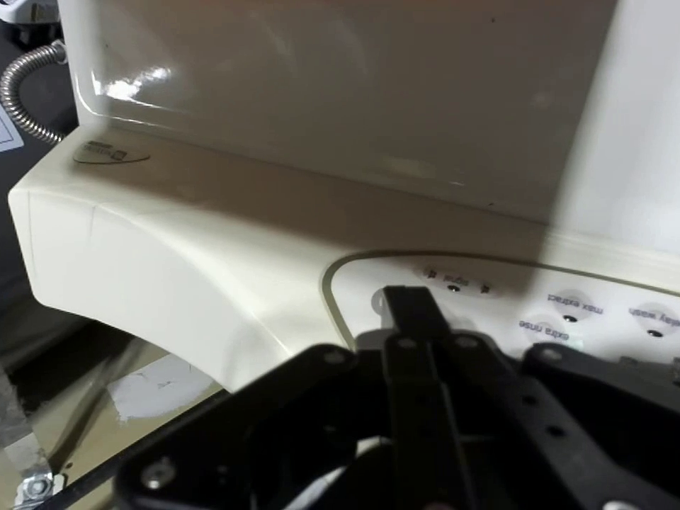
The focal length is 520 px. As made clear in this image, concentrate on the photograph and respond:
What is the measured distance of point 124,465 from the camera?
87 mm

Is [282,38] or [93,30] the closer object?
[282,38]

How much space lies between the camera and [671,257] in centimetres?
27.5

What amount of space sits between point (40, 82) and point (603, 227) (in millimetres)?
499

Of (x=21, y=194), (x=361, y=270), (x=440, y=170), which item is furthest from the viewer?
(x=21, y=194)

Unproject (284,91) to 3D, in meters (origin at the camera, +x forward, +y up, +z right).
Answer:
(0.337, 0.107, -0.036)

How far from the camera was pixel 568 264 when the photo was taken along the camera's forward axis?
0.910ft

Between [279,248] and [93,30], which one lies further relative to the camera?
[93,30]

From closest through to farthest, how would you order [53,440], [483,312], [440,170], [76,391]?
[483,312] → [440,170] → [53,440] → [76,391]

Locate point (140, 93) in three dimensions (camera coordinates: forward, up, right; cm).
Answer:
(38.6, 12.2, -15.0)

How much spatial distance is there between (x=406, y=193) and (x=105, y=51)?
0.250 meters

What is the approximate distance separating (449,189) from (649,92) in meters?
0.109

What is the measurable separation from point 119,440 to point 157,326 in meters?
0.396

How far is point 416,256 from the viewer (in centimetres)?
29.1

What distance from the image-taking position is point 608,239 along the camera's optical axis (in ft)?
0.944

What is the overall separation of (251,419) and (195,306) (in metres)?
0.235

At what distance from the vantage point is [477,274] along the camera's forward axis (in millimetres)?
279

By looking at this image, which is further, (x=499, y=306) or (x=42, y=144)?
(x=42, y=144)

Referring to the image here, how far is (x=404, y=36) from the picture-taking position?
0.960 ft

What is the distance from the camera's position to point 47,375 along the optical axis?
2.390 feet

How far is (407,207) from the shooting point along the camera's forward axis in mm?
319

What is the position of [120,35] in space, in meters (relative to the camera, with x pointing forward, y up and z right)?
(0.371, 0.160, -0.160)

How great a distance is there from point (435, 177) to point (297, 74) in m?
0.109
